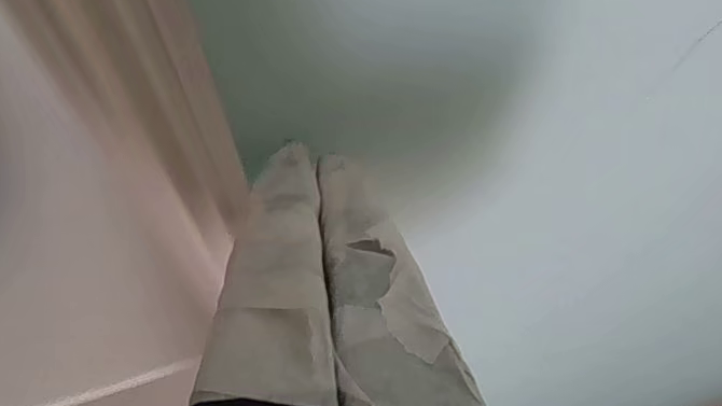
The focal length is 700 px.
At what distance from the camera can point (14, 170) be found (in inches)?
21.68

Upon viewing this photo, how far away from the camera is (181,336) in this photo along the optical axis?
1.518 feet

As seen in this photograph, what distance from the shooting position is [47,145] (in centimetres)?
56.9

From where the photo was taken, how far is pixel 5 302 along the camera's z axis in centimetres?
49.0

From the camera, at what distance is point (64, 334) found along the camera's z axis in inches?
18.76

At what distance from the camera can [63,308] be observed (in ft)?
1.595
